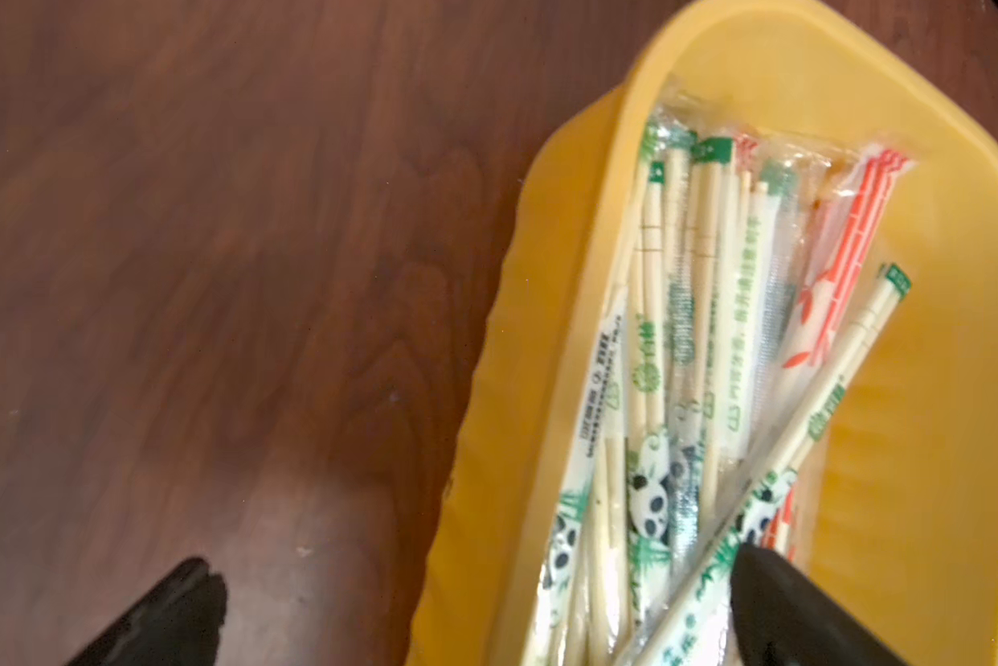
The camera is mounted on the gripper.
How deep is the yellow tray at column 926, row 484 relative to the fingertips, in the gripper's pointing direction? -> 7.2 cm
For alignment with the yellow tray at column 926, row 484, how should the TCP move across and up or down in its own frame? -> 15.4 cm to the right; 6.5 cm down
